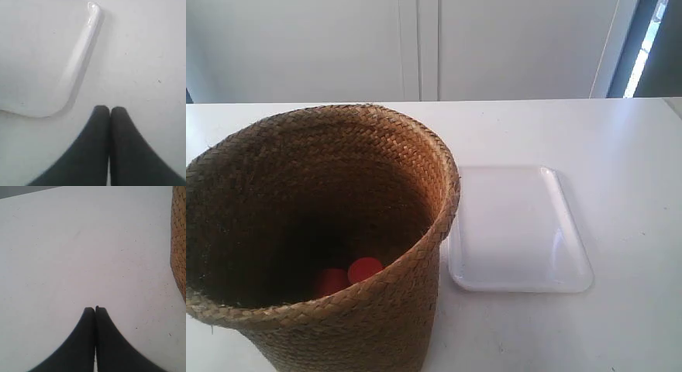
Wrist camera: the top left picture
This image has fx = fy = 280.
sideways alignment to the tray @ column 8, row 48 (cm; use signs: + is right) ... -13.1
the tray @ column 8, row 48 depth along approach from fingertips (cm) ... 25.0
